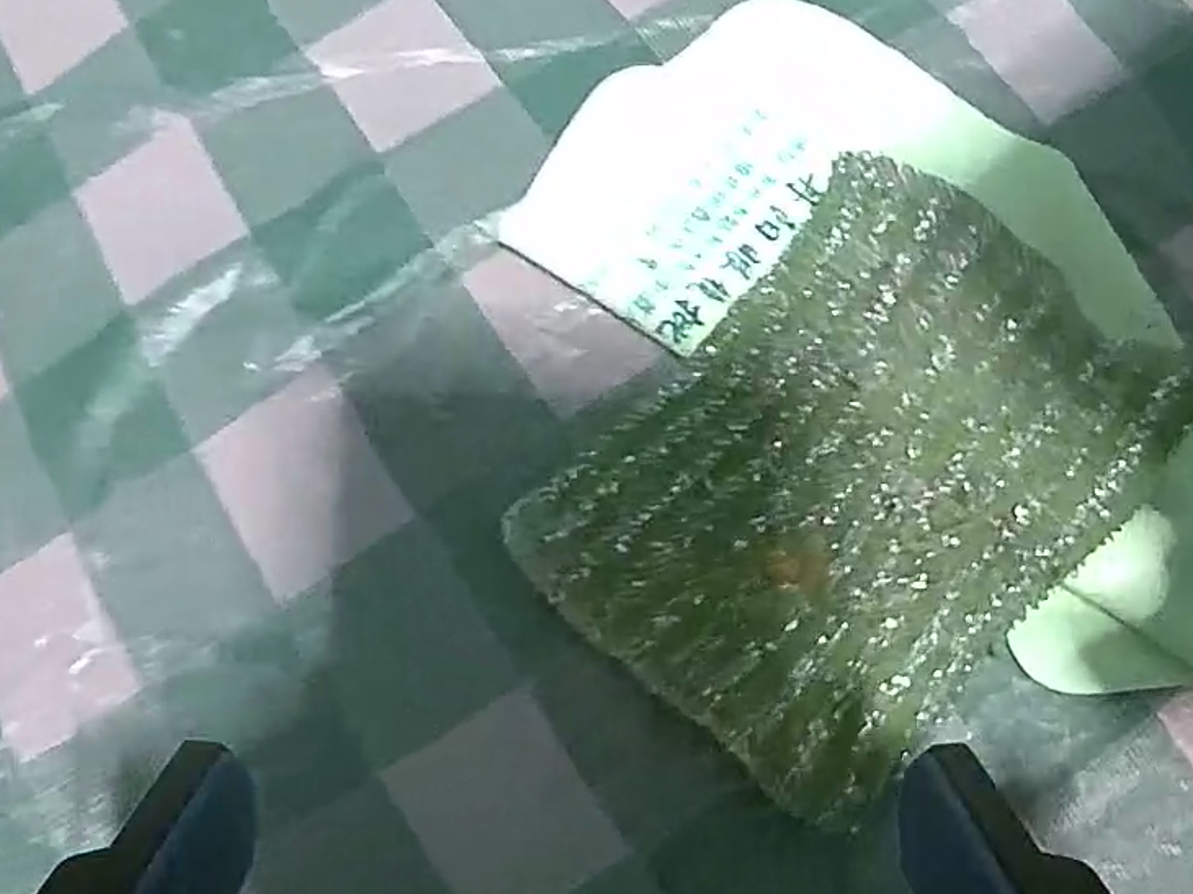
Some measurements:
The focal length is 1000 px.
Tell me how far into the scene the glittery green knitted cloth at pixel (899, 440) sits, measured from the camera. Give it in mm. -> It's roughly 158 millimeters from the lens.
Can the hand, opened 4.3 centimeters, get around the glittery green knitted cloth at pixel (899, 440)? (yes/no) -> no
